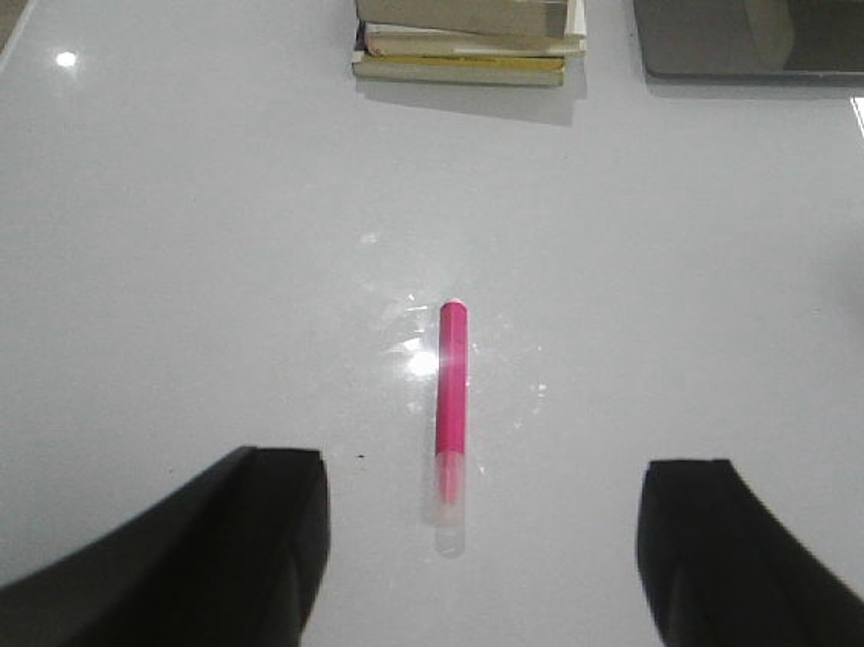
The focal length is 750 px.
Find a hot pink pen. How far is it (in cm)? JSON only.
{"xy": [453, 320], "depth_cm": 42.8}
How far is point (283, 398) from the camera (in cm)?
41.1
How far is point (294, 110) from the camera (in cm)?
53.2
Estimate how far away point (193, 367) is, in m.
0.420
